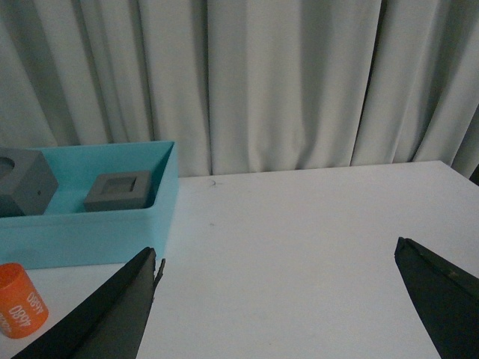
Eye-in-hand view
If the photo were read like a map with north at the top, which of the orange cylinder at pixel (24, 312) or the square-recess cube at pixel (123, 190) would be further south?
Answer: The orange cylinder
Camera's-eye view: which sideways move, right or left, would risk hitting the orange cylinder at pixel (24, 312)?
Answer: Left
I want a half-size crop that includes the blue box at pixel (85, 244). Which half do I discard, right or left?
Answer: Right
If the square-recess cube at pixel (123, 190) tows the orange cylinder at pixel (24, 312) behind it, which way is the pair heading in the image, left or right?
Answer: Right
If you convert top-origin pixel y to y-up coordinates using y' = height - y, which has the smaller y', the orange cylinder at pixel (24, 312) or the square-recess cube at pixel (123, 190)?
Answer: The orange cylinder
